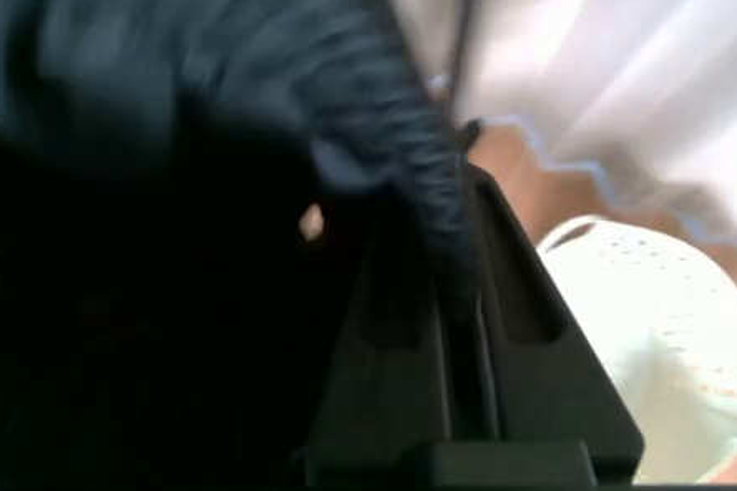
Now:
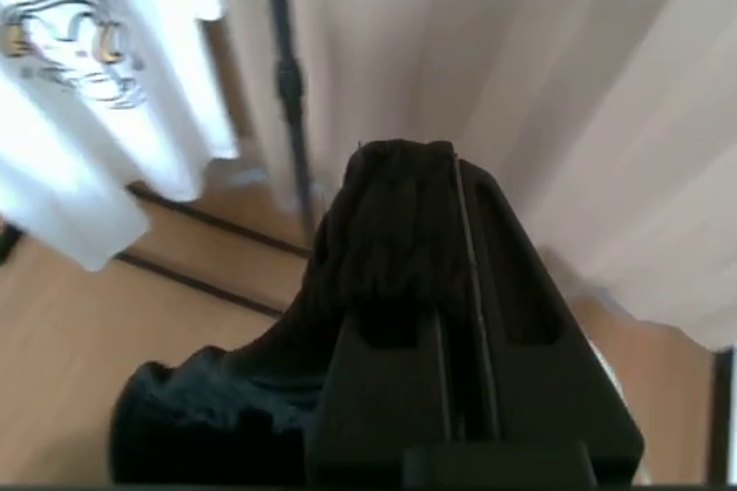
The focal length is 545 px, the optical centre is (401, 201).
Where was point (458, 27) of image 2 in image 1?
out of view
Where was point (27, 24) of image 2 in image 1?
out of view
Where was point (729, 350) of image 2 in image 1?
out of view
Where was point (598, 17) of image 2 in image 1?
out of view
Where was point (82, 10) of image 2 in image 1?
out of view
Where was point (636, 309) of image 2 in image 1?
out of view
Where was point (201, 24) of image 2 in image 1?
out of view
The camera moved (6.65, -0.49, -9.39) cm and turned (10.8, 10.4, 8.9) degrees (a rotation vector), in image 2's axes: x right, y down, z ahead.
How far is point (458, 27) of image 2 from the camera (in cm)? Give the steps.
In image 1: out of view, so can't triangulate
Estimated depth ≈ 73.0 cm
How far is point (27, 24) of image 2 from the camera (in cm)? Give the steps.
In image 1: out of view, so can't triangulate
Estimated depth ≈ 62.4 cm
